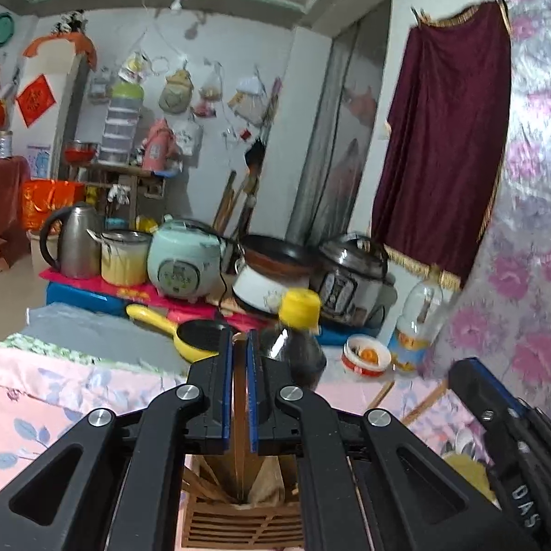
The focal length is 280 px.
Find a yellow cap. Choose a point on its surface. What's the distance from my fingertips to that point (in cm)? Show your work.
Where the fingertips would meet: at (238, 339), depth ≈ 13.1 cm
Yellow cap: at (300, 304), depth ≈ 22.5 cm
Ahead = object depth - fingertip depth = 22.5 - 13.1 = 9.4 cm
Right of the fingertips ≈ 5.0 cm
Down from the fingertips ≈ -0.3 cm
Straight-line distance = √(ahead² + right² + down²) = √(9.4² + 5.0² + (-0.3)²) = 10.7 cm
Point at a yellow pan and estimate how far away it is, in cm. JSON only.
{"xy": [195, 338], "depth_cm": 56.8}
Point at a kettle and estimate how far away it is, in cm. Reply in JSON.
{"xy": [80, 254], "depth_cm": 76.3}
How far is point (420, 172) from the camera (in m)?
0.760
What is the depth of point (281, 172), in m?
2.031
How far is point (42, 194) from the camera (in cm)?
144.9
